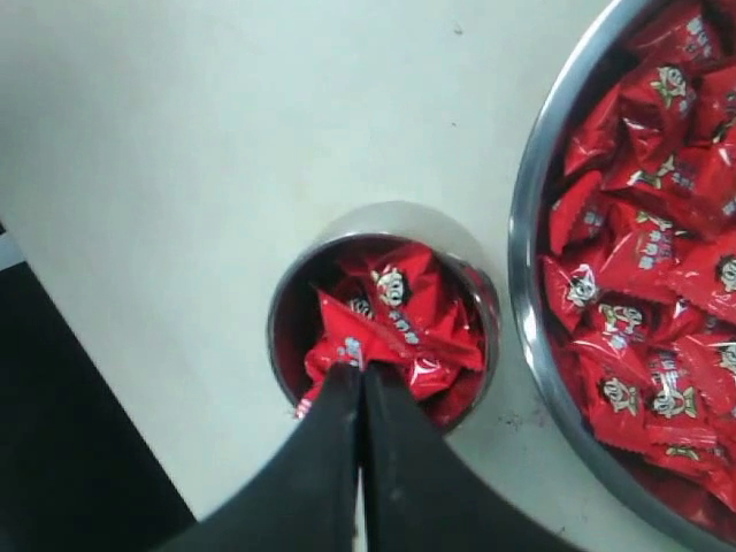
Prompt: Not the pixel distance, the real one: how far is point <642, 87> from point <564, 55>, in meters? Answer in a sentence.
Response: The actual distance between point <642, 87> and point <564, 55> is close to 0.043 meters.

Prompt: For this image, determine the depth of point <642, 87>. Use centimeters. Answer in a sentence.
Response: The camera is separated from point <642, 87> by 17.9 centimeters.

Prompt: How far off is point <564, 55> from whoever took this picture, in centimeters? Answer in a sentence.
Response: The camera sees point <564, 55> at a depth of 21.4 centimeters.

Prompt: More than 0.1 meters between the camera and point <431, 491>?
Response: no

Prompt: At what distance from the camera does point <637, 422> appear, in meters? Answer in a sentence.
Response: The camera sees point <637, 422> at a depth of 0.202 meters.

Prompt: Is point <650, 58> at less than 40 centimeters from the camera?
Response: yes

